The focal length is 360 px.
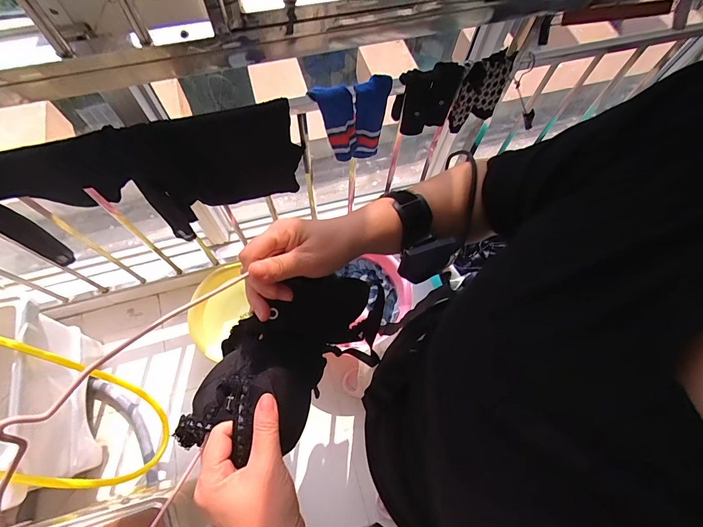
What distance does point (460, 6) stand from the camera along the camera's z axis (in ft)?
2.281

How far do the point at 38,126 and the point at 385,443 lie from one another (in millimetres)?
2115

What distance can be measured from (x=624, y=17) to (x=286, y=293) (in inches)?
37.18

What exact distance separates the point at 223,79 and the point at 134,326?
1.118 meters

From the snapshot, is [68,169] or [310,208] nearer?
[68,169]

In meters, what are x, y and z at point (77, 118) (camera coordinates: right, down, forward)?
(-1.365, -0.723, 1.797)

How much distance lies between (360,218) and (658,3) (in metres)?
0.849

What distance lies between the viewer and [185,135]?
0.791 meters

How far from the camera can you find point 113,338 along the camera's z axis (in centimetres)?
146.8

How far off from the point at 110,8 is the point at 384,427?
0.777 metres

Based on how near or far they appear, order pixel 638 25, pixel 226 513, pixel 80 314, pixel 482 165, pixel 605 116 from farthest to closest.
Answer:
1. pixel 80 314
2. pixel 638 25
3. pixel 482 165
4. pixel 605 116
5. pixel 226 513

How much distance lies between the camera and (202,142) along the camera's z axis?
0.811 metres

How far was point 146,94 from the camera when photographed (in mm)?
793

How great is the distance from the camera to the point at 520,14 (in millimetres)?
787

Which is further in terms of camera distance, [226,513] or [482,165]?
[482,165]

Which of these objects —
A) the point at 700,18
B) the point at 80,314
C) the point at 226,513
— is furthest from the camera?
the point at 80,314

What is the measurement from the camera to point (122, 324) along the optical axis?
1475 millimetres

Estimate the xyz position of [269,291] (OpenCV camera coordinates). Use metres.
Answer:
(-0.071, 0.025, 0.315)

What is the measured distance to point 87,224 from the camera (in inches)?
58.40

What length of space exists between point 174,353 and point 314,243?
134.6 cm

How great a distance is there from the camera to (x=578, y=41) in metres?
0.839

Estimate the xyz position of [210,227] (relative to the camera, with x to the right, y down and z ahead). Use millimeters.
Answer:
(-531, -134, 1361)
